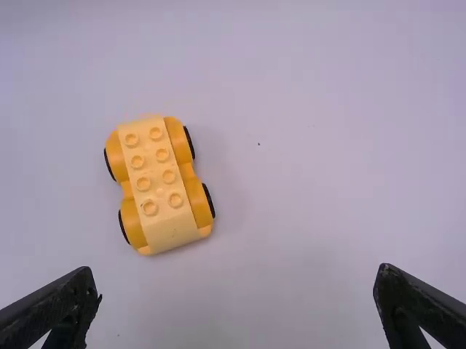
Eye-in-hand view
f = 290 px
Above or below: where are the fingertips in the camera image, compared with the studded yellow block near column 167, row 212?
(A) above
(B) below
B

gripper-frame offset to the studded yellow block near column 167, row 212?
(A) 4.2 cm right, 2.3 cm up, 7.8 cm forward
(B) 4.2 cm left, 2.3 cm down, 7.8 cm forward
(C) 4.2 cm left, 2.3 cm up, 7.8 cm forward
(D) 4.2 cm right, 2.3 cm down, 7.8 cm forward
B

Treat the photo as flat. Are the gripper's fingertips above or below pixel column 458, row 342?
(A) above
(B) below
A

